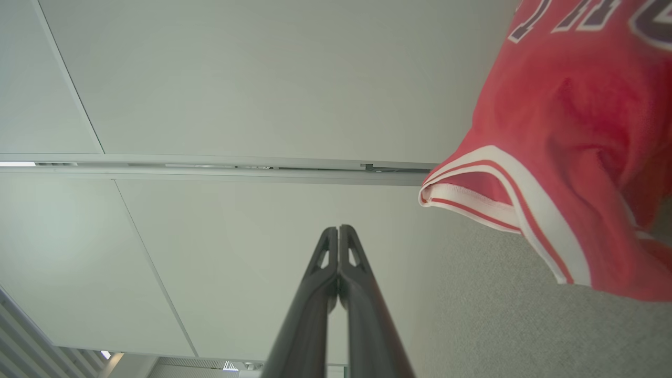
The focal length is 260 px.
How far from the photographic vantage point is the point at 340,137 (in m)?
0.690

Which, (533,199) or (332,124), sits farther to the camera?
(332,124)

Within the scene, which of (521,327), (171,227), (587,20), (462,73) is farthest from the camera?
(171,227)

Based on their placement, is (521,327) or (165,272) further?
(165,272)

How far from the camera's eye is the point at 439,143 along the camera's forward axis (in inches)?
26.55

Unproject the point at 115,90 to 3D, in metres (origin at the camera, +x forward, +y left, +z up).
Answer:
(0.670, 0.583, 0.313)

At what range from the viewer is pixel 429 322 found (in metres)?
0.509

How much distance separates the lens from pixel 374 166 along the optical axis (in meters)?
0.731

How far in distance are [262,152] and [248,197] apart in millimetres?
157

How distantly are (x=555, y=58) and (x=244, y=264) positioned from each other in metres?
0.982

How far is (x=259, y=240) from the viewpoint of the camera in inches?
34.96

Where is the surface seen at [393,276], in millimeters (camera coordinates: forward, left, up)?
(919, -208, -242)

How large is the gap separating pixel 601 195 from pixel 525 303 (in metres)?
0.181

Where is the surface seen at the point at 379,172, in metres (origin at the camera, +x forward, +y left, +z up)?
(0.736, -0.126, 0.101)

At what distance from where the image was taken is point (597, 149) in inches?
3.80

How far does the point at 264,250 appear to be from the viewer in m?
0.912

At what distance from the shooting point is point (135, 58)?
62.2 cm

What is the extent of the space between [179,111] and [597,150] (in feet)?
2.680

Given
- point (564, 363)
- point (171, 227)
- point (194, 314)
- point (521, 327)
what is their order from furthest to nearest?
point (194, 314) > point (171, 227) > point (521, 327) > point (564, 363)

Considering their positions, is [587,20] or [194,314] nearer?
[587,20]

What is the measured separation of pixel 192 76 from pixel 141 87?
15.2cm

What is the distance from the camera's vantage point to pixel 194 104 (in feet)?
2.206

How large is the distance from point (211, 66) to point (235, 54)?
7.0 cm
